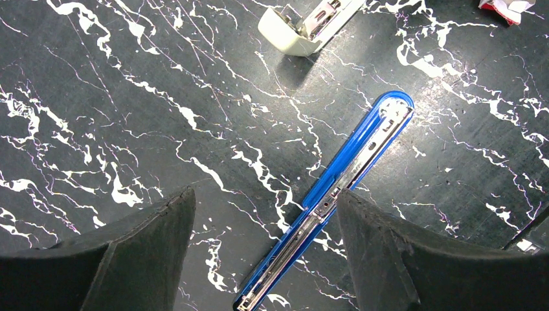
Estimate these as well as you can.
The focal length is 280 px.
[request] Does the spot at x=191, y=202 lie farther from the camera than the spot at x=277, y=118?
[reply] no
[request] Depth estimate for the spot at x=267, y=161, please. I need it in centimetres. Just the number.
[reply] 30.4
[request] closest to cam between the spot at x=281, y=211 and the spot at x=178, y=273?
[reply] spot at x=178, y=273
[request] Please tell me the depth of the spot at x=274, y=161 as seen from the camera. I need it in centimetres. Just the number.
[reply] 30.3
